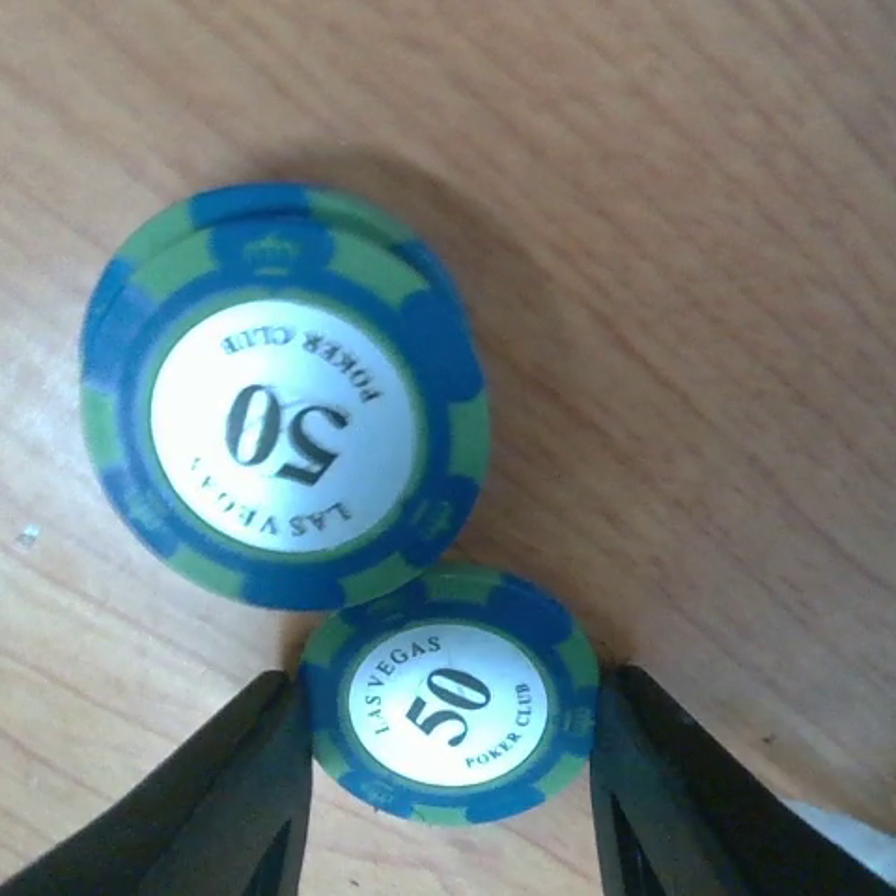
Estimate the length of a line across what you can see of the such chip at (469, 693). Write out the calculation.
Physical size ≈ 3.7 cm
Opposite edges: (320, 761), (587, 641)
Apparent size = √((587 − 320)² + (761 − 641)²) = 293 px
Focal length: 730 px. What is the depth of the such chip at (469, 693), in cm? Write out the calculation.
Depth = focal length × physical size ÷ apparent size = 730 × 3.7 ÷ 293 = 9.2 cm
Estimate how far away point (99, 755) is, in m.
0.10
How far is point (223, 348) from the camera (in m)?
0.07
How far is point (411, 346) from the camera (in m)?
0.07
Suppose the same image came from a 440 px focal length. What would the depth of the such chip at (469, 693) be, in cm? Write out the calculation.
Depth = focal length × physical size ÷ apparent size = 440 × 3.7 ÷ 293 = 5.6 cm
